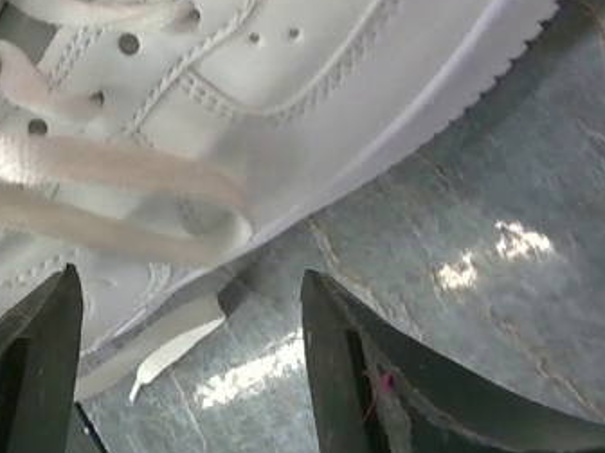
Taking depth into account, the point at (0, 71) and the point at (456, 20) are 3 in apart.
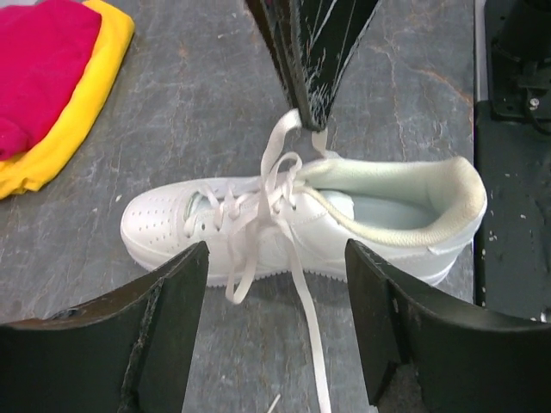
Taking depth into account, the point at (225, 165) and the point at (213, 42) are 8 in apart.
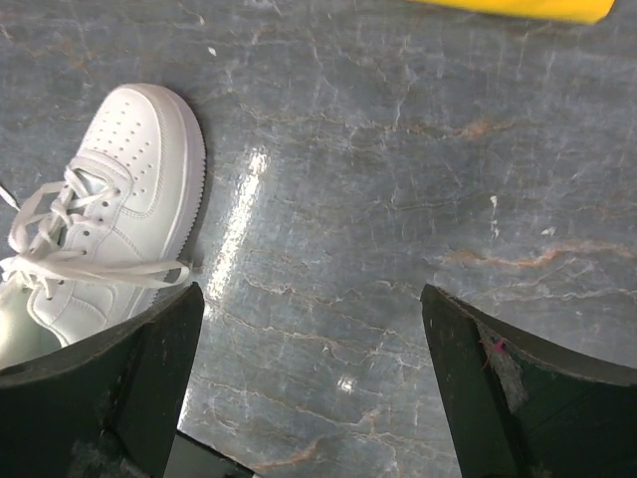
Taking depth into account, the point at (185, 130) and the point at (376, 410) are 12 in apart.
